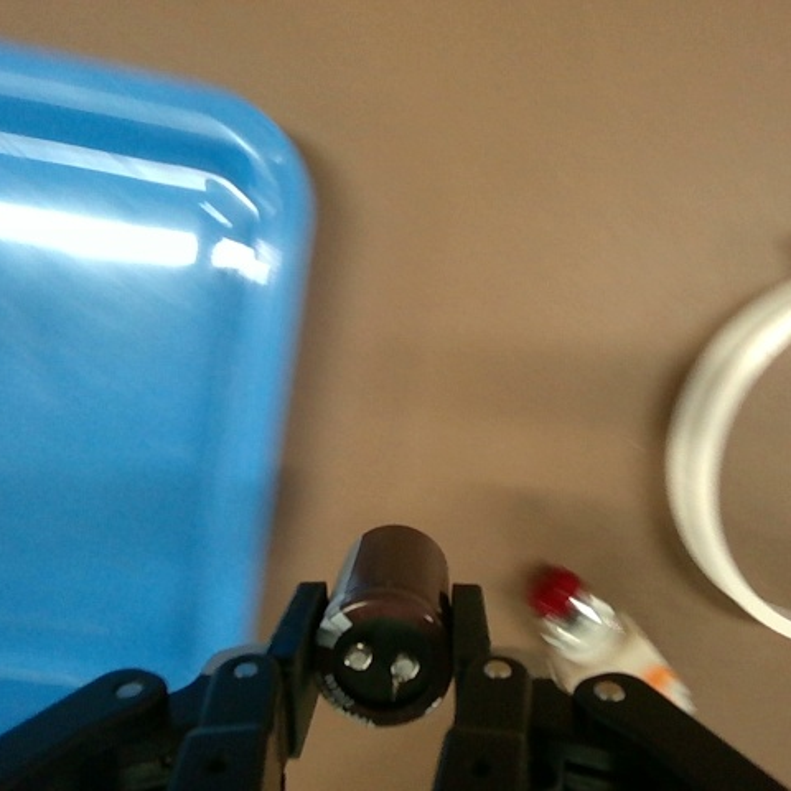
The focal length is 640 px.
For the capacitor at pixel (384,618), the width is 2.8 cm.
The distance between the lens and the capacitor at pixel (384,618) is 12.9 cm.
